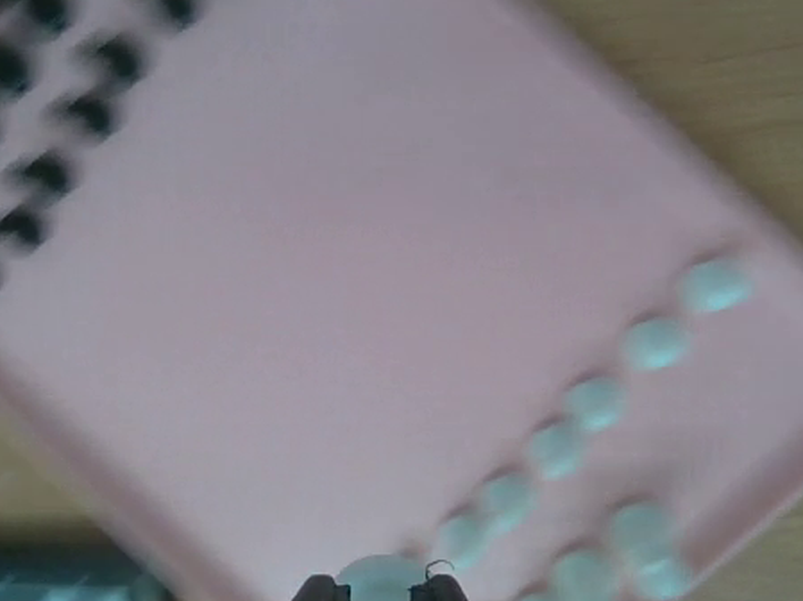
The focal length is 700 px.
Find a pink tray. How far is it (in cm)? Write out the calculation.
Location: (378, 213)
Endpoints: (124, 539), (573, 40)
Apparent size = sqrt((573 - 124)^2 + (539 - 40)^2) = 671 px
Real size: about 22.8 cm
Depth = focal length * real size / apparent size = 700 * 22.8 / 671 = 23.8 cm
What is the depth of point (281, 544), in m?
0.259
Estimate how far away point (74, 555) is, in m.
0.263
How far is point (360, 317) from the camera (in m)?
0.238
